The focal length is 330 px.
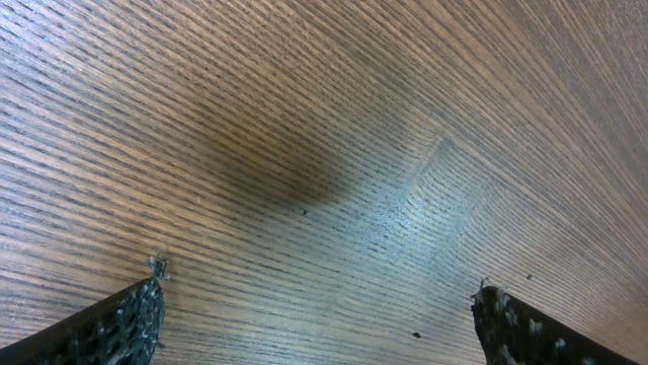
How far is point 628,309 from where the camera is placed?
0.817 ft

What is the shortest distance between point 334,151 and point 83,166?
0.229ft

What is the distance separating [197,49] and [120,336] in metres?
0.07

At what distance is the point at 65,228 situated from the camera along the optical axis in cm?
8.6

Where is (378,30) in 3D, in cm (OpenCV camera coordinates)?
(1.6, -4.7, 10.0)

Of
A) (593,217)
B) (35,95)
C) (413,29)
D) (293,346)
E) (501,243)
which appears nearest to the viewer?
(35,95)

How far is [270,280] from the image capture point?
0.381 feet

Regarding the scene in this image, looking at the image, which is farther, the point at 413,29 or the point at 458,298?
the point at 458,298

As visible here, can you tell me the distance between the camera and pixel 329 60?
97 millimetres

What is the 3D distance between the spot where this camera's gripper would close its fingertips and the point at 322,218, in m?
0.03

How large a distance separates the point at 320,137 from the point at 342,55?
0.03 m

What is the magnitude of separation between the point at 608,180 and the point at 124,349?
23.1cm

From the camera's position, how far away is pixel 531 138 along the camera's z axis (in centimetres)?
14.3

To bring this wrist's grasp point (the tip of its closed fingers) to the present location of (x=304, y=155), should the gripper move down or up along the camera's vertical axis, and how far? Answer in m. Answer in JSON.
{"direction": "up", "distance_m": 0.043}

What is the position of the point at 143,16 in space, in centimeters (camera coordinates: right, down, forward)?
(-4.3, -4.0, 7.7)

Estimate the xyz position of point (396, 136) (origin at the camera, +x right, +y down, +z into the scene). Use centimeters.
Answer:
(2.5, -1.7, 11.5)

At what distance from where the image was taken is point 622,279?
228 mm

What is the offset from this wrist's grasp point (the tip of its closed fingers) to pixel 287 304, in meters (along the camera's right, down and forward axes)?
(-0.013, 0.011, 0.027)

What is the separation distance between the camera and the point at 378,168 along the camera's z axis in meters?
0.12

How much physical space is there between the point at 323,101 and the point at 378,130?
0.02 m

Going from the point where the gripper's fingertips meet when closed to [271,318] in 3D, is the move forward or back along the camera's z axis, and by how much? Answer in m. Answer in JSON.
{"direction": "forward", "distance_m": 0.027}

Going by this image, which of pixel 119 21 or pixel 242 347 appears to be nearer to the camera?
pixel 119 21

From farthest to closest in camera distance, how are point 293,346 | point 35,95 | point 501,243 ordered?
point 501,243, point 293,346, point 35,95

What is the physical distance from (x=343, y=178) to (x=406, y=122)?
30 mm

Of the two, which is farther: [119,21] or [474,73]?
[474,73]

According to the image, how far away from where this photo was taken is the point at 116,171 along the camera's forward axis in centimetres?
8.6

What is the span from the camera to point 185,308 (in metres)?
0.11
